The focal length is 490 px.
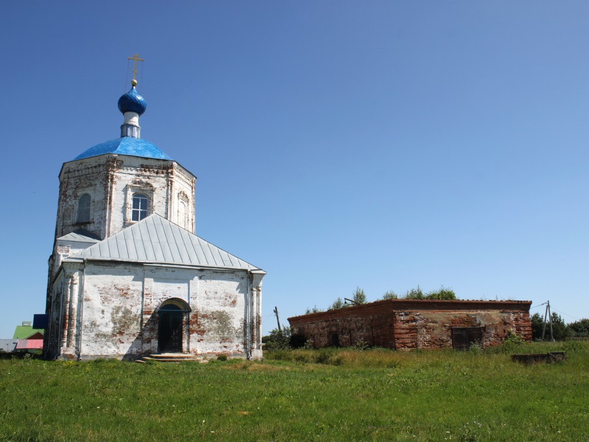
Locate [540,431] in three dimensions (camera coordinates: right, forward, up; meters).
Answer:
(3.24, 6.31, -2.77)

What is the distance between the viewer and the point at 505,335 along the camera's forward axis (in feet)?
64.1

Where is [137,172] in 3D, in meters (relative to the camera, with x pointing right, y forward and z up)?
(-7.22, 22.56, 2.23)

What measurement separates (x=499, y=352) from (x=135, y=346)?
12.8 meters

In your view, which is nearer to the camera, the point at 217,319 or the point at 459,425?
the point at 459,425

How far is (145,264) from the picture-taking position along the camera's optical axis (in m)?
17.7

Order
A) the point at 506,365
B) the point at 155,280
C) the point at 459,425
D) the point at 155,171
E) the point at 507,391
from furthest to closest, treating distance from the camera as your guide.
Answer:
the point at 155,171 → the point at 155,280 → the point at 506,365 → the point at 507,391 → the point at 459,425

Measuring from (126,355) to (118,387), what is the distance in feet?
25.9

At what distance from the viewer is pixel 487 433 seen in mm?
6174

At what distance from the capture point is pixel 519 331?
19.9 meters

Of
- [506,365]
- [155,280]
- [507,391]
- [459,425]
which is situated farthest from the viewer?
[155,280]

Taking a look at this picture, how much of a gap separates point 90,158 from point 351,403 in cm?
1888

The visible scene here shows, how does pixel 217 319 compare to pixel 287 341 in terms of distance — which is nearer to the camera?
pixel 217 319

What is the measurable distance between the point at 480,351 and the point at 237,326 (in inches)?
352

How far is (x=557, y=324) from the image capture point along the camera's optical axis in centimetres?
3411

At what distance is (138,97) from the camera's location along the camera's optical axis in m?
25.7

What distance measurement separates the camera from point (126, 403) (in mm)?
7870

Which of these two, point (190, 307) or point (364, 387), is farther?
point (190, 307)

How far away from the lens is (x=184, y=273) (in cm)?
1825

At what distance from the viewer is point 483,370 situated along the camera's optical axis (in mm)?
11848

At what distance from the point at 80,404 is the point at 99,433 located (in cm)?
195

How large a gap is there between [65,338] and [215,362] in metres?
4.94

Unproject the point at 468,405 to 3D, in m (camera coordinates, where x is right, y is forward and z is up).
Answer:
(2.86, 7.93, -3.03)
